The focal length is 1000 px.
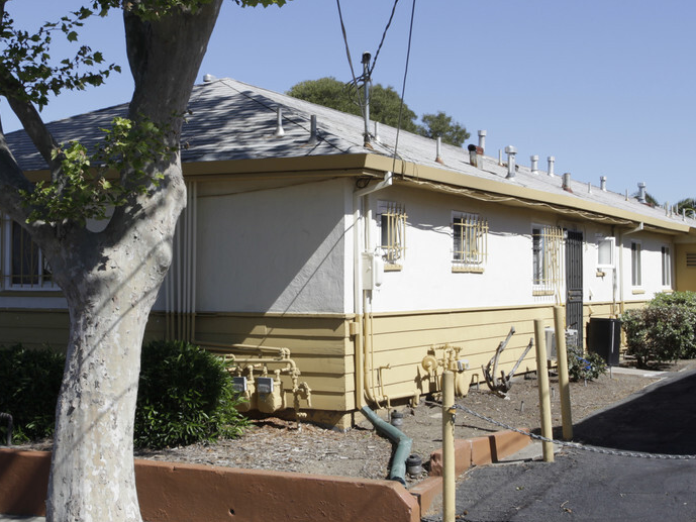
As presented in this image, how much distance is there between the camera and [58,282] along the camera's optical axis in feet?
24.1

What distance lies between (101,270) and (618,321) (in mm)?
12910

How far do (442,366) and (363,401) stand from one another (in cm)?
225

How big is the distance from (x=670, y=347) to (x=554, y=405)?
7103 mm

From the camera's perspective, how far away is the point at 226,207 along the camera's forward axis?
1125 cm

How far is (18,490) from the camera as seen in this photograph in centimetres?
931

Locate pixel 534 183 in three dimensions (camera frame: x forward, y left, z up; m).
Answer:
(20.60, -3.75, 1.58)

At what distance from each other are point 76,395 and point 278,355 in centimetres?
403

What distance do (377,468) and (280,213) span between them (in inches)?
125

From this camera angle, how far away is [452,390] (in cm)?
830

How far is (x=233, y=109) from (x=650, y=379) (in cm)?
866

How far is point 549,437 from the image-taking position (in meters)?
9.89

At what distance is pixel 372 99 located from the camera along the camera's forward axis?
41.6 metres

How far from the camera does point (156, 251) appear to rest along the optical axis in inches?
288

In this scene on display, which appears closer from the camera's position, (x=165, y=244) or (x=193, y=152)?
(x=165, y=244)

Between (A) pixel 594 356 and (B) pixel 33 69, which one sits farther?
(A) pixel 594 356

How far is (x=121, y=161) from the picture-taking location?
710cm

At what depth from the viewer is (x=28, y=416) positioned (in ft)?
34.3

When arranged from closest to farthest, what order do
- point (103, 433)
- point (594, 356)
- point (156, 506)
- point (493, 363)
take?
point (103, 433) → point (156, 506) → point (493, 363) → point (594, 356)

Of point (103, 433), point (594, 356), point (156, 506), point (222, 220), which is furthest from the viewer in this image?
point (594, 356)

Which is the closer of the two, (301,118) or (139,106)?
(139,106)

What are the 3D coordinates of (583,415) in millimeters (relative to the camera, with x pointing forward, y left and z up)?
(13000, -2930, -1929)

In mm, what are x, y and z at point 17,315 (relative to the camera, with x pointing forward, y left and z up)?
(12232, 4139, -692)
